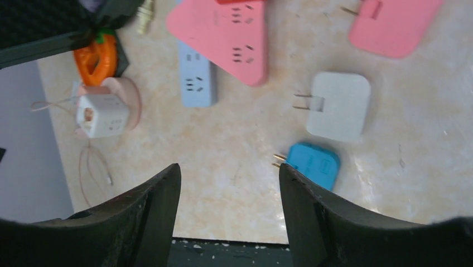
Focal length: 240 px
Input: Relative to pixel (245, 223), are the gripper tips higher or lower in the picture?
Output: higher
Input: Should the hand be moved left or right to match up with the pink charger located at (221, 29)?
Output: left
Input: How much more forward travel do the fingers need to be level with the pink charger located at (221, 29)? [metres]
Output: 0.180
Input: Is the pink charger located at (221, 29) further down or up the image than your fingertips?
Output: up
